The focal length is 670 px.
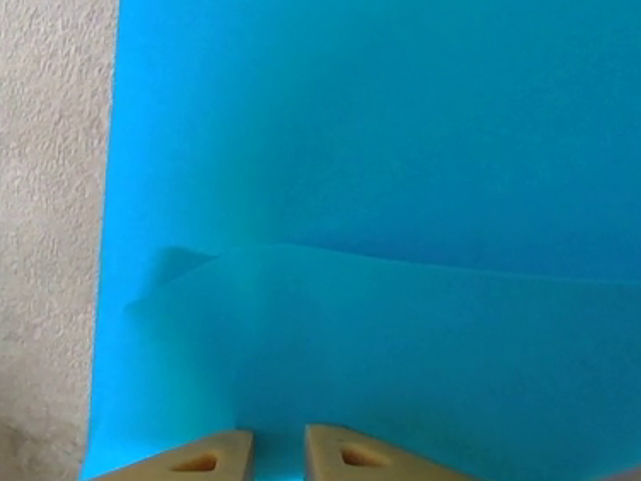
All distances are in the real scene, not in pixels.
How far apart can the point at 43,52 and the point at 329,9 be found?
1.70 inches

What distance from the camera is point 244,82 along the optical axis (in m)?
0.068

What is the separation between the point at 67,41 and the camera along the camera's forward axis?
81mm

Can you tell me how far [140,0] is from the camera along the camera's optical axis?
0.231 ft

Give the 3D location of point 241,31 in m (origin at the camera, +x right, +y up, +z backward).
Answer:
(-0.008, 0.021, -0.066)

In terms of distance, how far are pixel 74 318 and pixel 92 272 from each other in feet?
0.038

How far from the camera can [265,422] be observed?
0.089 meters

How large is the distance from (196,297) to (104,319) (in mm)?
21

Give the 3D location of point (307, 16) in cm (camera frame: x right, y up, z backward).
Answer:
(-0.1, 2.1, -6.2)

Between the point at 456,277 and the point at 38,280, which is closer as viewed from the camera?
the point at 456,277

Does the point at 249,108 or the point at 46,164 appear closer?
the point at 249,108

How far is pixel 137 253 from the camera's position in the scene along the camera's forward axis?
0.087 meters

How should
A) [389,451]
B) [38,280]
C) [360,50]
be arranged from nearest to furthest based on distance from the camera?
[360,50], [389,451], [38,280]

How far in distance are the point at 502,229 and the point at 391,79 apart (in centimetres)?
1.7

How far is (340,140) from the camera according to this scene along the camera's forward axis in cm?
6.7

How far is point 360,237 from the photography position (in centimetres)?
7.0

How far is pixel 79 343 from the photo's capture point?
10.8cm

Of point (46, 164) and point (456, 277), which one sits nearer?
point (456, 277)

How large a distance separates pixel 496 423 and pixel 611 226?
0.025 meters

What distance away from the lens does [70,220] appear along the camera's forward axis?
0.096m

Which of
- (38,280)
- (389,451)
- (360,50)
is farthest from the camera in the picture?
(38,280)

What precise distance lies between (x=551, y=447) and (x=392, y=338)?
0.020 m

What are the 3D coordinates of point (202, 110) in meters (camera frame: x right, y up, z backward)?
(-0.013, 0.014, -0.072)
